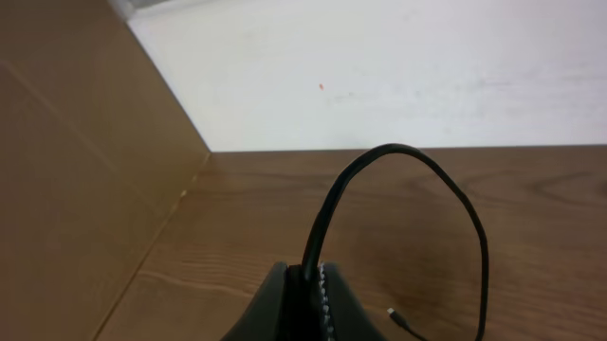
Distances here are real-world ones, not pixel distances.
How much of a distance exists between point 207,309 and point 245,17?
0.511 m

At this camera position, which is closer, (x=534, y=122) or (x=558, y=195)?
(x=558, y=195)

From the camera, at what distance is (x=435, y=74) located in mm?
526

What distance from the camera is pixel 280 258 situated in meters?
0.560

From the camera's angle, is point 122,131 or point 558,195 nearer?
point 558,195

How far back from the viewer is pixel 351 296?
0.235ft

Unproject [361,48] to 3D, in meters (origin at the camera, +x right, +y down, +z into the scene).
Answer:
(0.096, -0.209, 0.527)

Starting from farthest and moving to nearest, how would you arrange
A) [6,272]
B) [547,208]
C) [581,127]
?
[581,127] > [547,208] > [6,272]

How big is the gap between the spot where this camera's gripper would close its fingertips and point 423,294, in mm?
427

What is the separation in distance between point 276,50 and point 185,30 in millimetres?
182

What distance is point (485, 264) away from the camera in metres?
0.459

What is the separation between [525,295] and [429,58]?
382 millimetres

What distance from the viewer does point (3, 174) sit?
417 mm

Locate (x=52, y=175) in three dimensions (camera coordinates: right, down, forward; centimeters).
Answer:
(-39.4, 0.8, 47.3)

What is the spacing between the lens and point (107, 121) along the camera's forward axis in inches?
21.94

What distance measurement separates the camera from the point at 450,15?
0.456 metres

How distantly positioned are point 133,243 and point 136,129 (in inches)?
9.06

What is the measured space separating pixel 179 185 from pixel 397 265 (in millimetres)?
521

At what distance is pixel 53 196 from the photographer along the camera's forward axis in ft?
1.560

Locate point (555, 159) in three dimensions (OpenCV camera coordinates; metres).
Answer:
(0.450, -0.020, 0.550)

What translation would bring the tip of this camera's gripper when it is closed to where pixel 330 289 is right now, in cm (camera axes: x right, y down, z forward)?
(0.7, -0.5, -2.0)

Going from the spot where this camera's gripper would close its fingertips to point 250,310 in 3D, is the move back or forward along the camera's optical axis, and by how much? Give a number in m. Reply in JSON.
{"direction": "back", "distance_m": 0.030}

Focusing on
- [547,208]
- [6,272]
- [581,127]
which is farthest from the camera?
[581,127]

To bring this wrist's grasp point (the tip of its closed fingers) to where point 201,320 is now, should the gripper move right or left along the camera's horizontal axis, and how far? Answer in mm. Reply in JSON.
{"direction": "left", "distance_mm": 175}

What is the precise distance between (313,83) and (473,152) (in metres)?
0.345

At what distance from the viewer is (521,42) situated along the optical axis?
0.458 meters

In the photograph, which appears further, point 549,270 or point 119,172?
point 119,172
